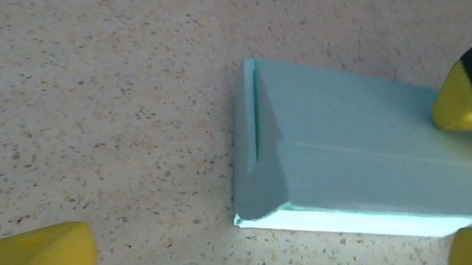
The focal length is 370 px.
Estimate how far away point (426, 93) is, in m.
0.260
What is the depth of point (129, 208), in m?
0.210
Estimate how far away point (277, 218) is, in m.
0.211
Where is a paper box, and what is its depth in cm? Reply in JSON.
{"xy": [370, 159], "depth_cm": 17.5}
